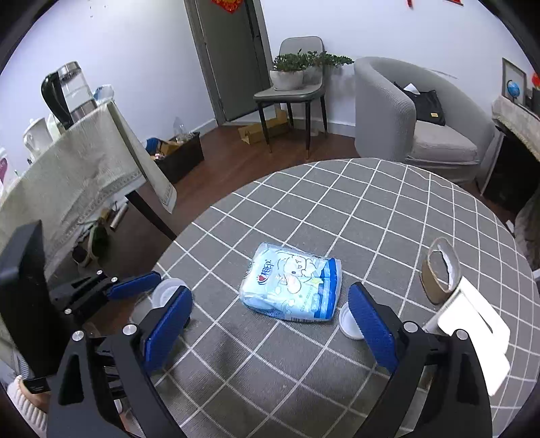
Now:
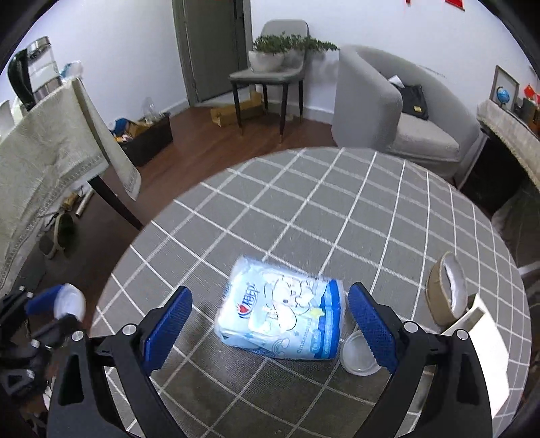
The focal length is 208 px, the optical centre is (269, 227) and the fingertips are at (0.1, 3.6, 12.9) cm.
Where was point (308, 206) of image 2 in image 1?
[319, 206]
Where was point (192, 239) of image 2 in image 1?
[225, 235]
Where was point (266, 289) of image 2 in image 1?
[279, 263]
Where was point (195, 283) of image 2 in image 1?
[227, 265]
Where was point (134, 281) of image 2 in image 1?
[176, 267]
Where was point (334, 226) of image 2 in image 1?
[339, 221]
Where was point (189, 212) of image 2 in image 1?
[223, 214]
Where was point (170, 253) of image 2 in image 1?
[207, 245]
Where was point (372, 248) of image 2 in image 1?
[371, 238]
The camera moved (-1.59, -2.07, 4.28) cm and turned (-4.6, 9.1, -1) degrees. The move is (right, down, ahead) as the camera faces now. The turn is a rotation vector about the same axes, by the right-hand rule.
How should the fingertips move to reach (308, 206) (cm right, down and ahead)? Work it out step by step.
In image 1: (319, 206)
Lens distortion: small
With the camera's turn undone = (319, 206) rotated by (4.6, -9.1, 1) degrees = (286, 190)
Parallax in x = 286 - 308 = -22 px
Pixels from centre = 286 - 269 = 17 px
Depth = (focal length * move right - pixels from centre * move ahead) / parallax = (208 * (-1.59) - 17 * 4.28) / (-22) = (-330.72 - 72.76) / (-22) = -403.48 / (-22) = 18.3 cm
Right of the camera = (x - centre x) * depth / focal length = (308 - 269) * 18.3 / 208 = 3.4 cm
Down from the camera = (y - centre y) * depth / focal length = (206 - 227) * 18.3 / 208 = -1.8 cm
Offset = (right, down, depth) - fingertips = (3.4, -1.8, 18.3) - (0.1, 3.6, 12.9) = (3.3, -5.4, 5.4) cm
Between the fingers? no
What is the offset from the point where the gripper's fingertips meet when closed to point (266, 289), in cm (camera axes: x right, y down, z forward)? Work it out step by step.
In image 1: (279, 263)
Lens distortion: small
With the camera's turn undone = (279, 263) rotated by (4.6, -9.1, 1) degrees = (245, 246)
Parallax in y = 246 - 289 = -43 px
Pixels from centre = 246 - 227 = 19 px
Depth = (focal length * move down - pixels from centre * move ahead) / parallax = (208 * (-2.07) - 19 * 4.28) / (-43) = (-430.56 - 81.32) / (-43) = -511.88 / (-43) = 11.9 cm
Right of the camera ~ -0.2 cm
Down from the camera ~ 3.7 cm
Offset = (right, down, depth) - fingertips = (-0.2, 3.7, 11.9) - (0.1, 3.6, 12.9) = (-0.3, 0.1, -1.0) cm
Between the fingers? yes
